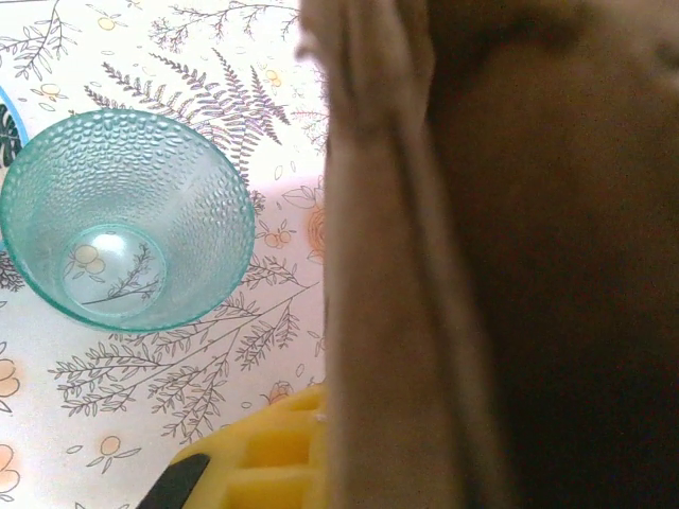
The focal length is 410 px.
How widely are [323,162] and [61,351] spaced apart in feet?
0.657

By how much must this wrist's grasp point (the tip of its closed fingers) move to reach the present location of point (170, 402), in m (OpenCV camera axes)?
(-0.093, 0.043, 0.123)

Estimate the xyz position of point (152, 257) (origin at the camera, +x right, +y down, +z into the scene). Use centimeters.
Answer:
(-10.5, 0.1, 22.5)

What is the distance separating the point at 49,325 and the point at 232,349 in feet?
0.299

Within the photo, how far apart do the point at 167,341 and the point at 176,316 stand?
7.3 centimetres

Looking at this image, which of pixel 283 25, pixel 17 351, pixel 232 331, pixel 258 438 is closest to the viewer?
pixel 258 438

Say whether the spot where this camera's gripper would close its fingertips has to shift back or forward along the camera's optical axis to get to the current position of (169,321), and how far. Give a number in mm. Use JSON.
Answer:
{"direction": "forward", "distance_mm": 60}

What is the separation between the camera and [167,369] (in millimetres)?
219

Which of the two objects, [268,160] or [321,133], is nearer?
[268,160]

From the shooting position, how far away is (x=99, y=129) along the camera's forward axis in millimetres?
142

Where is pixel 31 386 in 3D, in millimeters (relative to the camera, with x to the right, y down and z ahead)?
(-142, 60, 186)

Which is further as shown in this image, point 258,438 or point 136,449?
point 136,449

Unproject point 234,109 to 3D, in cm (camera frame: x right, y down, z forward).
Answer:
(-7.3, -9.8, 27.8)

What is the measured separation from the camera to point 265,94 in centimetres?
29.5

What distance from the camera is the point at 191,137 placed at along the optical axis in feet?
0.504

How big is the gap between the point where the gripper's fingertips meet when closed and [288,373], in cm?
17.2

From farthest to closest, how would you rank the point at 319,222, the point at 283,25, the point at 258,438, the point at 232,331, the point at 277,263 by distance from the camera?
the point at 283,25 → the point at 319,222 → the point at 277,263 → the point at 232,331 → the point at 258,438

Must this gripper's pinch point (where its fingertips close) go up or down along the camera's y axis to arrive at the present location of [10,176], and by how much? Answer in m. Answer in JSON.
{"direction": "up", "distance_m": 0.057}

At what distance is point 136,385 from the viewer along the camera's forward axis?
8.23 inches

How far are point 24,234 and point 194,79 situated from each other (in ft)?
0.583

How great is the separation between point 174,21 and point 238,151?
0.093 m

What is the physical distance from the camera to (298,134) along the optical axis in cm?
30.3

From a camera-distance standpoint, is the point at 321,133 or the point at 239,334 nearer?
the point at 239,334

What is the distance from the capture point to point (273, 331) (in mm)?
258

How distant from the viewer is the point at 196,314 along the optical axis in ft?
0.475

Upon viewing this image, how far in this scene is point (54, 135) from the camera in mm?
128

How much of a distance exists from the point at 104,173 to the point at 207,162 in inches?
1.90
